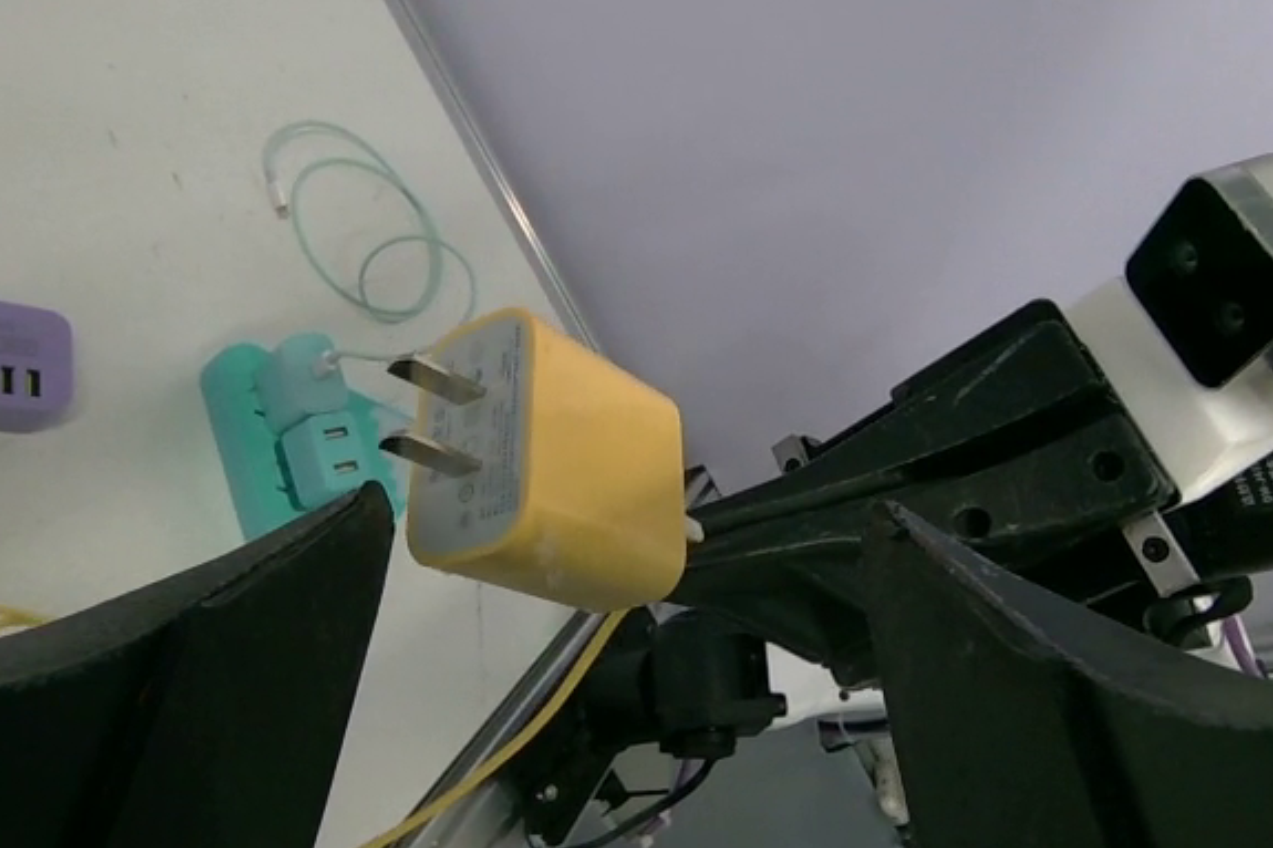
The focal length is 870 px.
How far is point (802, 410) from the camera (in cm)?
79.1
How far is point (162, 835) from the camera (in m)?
0.083
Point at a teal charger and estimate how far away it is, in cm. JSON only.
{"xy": [295, 432], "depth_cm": 43.2}
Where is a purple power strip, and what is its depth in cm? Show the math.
Position in the image: (9, 348)
Edge pixels: (13, 304), (13, 430)
Size in the image = 430 - 304 = 126 px
True size ≈ 5.5 cm
Distance from the camera = focal length × true size / size in the image = 870 × 5.5 / 126 = 38.0 cm
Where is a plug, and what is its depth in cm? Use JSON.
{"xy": [545, 454], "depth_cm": 12.9}
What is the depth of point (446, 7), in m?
0.770
